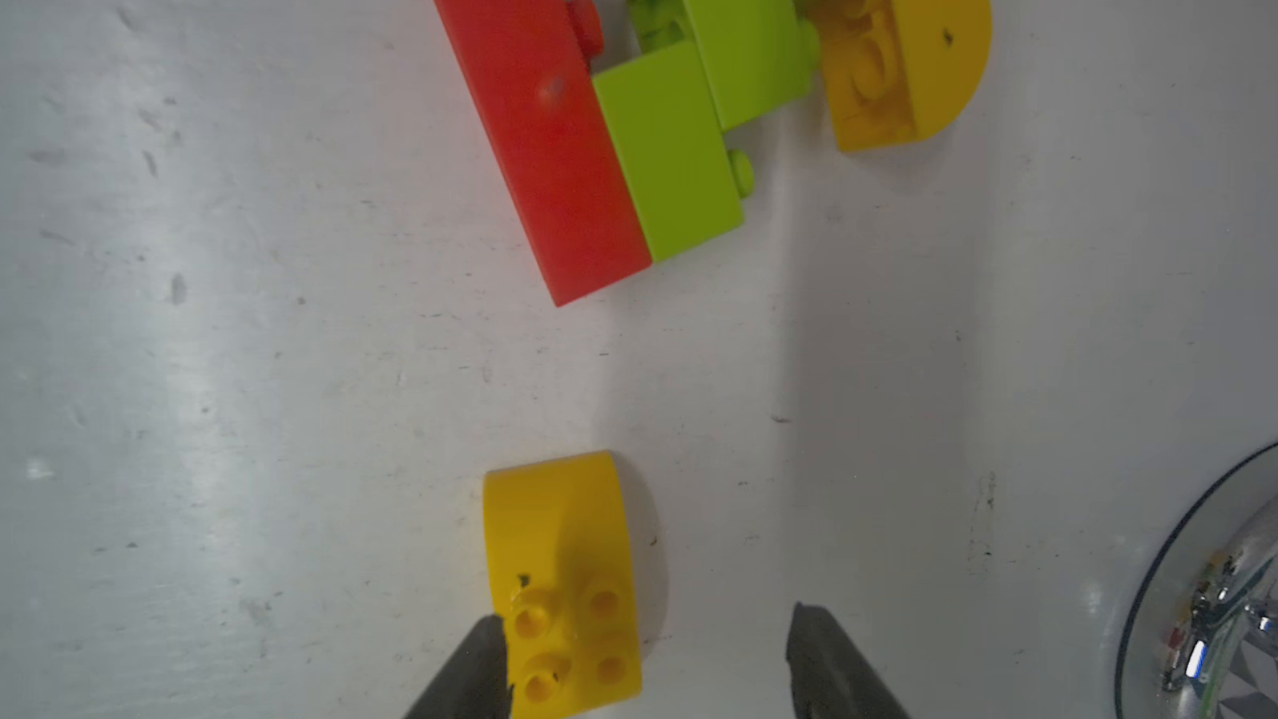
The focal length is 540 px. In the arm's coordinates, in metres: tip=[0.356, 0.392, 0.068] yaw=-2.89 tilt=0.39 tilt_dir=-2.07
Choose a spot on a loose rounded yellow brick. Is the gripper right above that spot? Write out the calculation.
Loose rounded yellow brick: pixel (563, 575)
Spot straight below the gripper: (586, 535)
Offset right in the image: about -0.006 m
Offset up in the image: about -0.008 m
Image right, in the arm's axes = (cos(yaw), sin(yaw)) = (cos(-2.89), sin(-2.89)) = (-0.969, -0.249)
Image up, in the arm's axes = (-sin(yaw), cos(yaw)) = (0.249, -0.969)
Move = offset right * image right + offset up * image up = -0.006 * (-0.969, -0.249) + (-0.008) * (0.249, -0.969) = (0.004, 0.009) m
New position = tip + move = (0.356, 0.392) + (0.004, 0.009) = (0.360, 0.401) m
Length of the move = sqrt(0.004^2 + 0.009^2) = 0.010 m
Lined up (within 0.02 m)? 0.010 < 0.02, so yes
